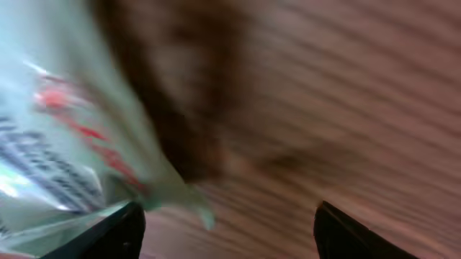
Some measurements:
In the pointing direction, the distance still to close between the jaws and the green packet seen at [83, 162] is 1 centimetre.
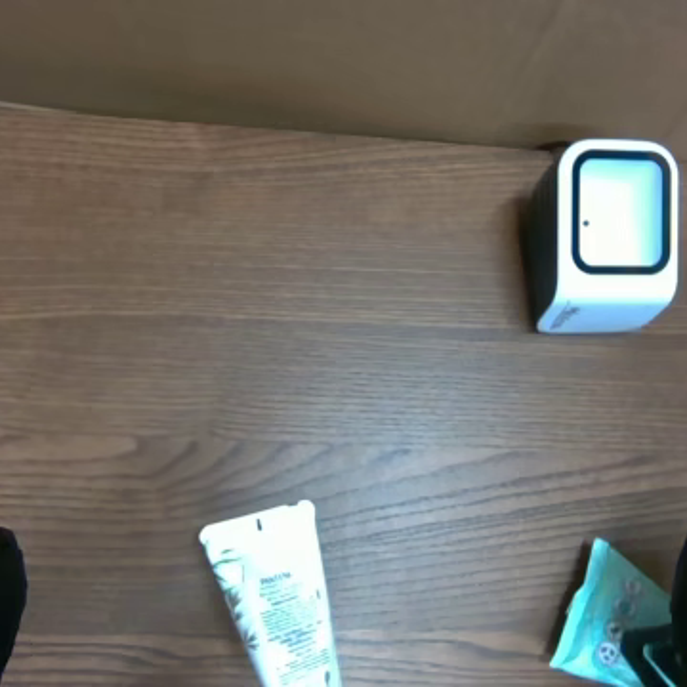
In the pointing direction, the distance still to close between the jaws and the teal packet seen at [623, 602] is 23 centimetres.
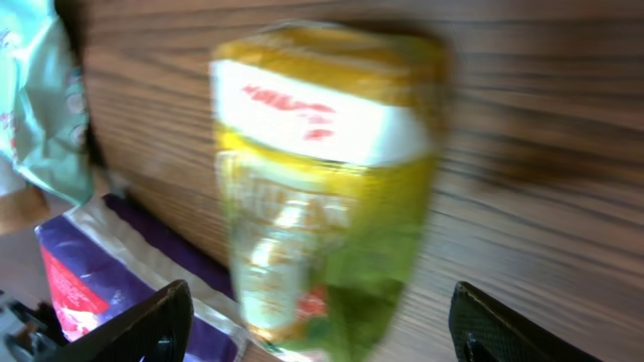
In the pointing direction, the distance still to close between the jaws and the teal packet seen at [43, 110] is 10 centimetres.
